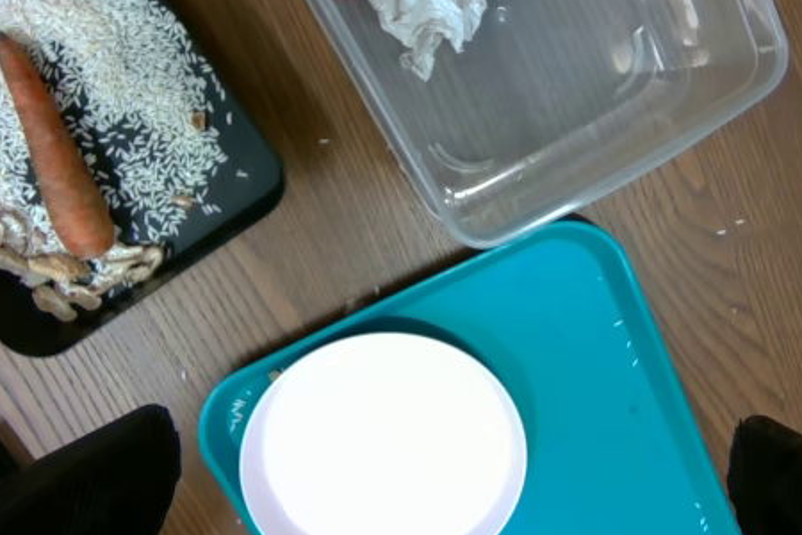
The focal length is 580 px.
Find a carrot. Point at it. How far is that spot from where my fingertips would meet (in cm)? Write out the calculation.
Where the fingertips would meet: pixel (451, 439), depth ≈ 9.5 cm
Carrot: pixel (72, 197), depth ≈ 31.2 cm
Ahead = object depth − fingertip depth = 31.2 − 9.5 = 21.7 cm
Right of the fingertips ≈ -20.8 cm
Down from the fingertips ≈ -5.4 cm
Straight-line distance = √(ahead² + right² + down²) = √(21.7² + (-20.8)² + (-5.4)²) = 30.5 cm
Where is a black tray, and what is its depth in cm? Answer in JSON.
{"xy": [29, 330], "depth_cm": 33.6}
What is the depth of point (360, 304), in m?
0.37
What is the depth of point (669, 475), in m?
0.43
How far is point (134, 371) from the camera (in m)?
0.36
